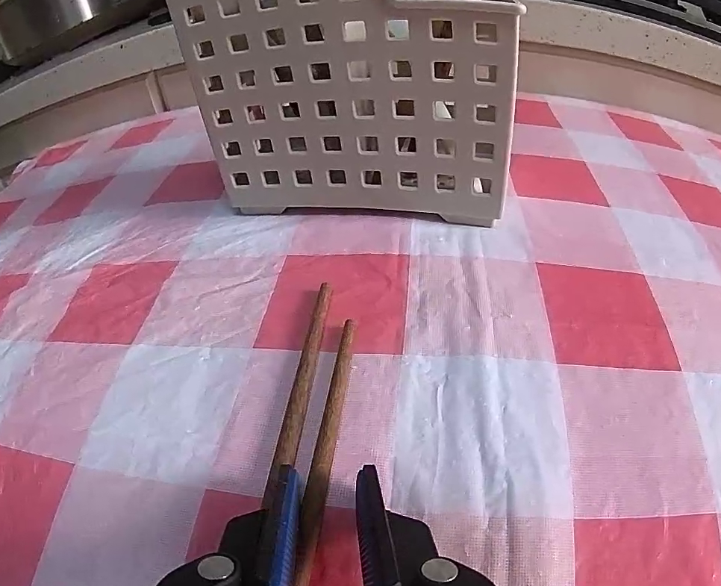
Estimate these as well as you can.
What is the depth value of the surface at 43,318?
0.201m
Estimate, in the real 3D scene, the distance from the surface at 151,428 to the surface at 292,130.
0.143m
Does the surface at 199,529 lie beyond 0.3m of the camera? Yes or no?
No
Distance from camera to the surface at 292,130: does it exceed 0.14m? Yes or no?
Yes
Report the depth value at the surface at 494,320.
0.172m
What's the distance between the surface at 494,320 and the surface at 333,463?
0.083m
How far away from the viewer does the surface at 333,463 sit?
0.133m
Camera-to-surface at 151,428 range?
0.147m
